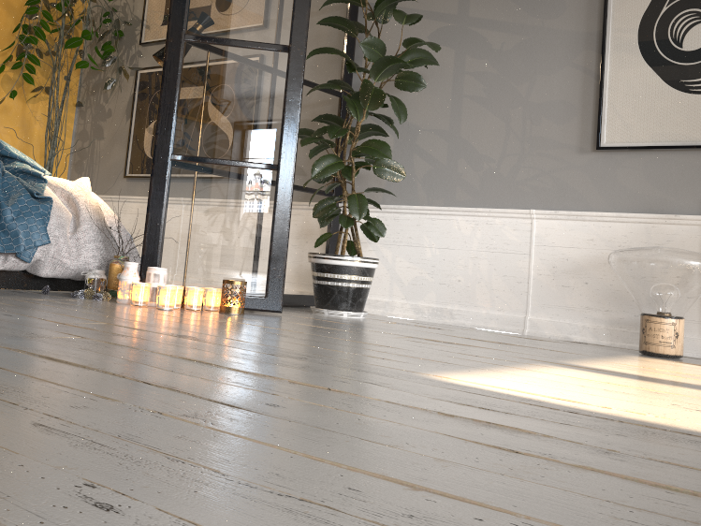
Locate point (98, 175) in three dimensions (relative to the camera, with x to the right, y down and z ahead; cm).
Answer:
(-189, -65, 611)

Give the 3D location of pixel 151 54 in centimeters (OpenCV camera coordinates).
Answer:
(-145, -151, 584)

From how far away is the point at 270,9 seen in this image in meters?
3.71

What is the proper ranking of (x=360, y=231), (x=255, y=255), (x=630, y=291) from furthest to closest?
(x=360, y=231), (x=255, y=255), (x=630, y=291)

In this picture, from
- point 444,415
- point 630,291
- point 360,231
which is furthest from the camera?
point 360,231

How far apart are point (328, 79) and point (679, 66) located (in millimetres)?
1833

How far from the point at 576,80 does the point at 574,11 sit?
35 centimetres

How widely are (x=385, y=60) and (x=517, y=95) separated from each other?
32.4 inches

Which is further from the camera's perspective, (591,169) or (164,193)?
(591,169)

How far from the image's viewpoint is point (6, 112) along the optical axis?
5.84m

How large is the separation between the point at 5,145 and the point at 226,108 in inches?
47.2

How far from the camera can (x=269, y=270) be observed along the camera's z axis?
12.2 ft

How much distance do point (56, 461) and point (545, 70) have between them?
3.57 metres

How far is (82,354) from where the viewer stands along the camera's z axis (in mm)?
1829

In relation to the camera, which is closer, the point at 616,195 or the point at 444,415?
the point at 444,415

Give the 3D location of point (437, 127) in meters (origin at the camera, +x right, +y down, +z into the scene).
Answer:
(0.47, -0.72, 4.41)

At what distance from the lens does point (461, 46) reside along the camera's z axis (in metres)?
4.35

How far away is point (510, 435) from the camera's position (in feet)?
4.61

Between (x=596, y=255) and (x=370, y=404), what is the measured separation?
259cm

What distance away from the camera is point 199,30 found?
3.67 meters

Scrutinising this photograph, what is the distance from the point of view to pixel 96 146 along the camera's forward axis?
20.2 ft

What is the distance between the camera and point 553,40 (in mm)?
4048
